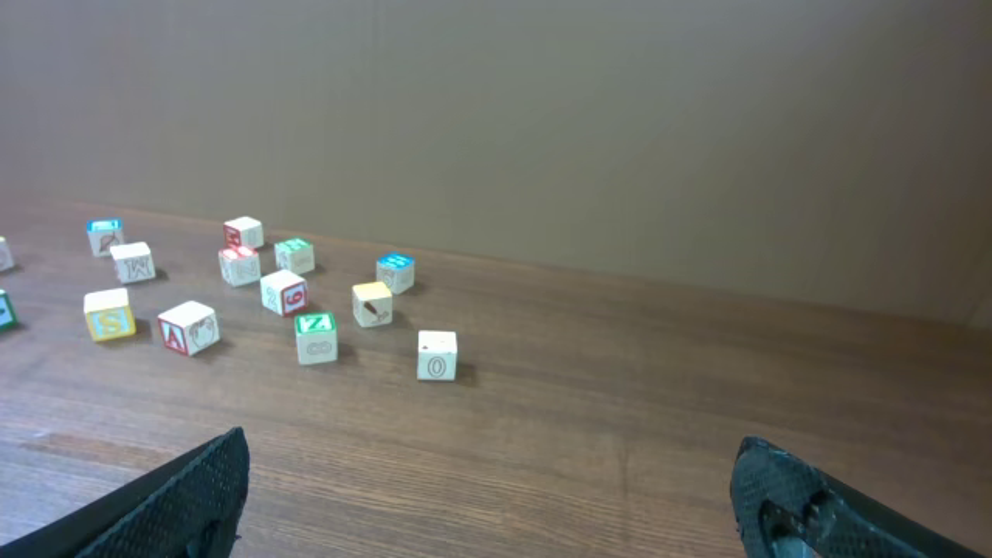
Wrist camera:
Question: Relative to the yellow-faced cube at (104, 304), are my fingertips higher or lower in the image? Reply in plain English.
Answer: In the image, the fingertips appear lower than the yellow-faced cube at (104, 304).

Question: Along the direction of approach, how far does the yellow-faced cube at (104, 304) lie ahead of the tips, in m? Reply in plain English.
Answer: Along where the gripper points, the separation between its tips and the yellow-faced cube at (104, 304) is 0.285 m.

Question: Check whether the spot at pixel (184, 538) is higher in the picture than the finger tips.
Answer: No.

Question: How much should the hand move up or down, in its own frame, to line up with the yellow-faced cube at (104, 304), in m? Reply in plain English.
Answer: The up/down move of the end effector in its own frame that lines it up with the yellow-faced cube at (104, 304) is 0.117 m down.

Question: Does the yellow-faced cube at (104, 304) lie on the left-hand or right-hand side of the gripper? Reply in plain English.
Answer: For alignment with the yellow-faced cube at (104, 304), the direction of travel is left.

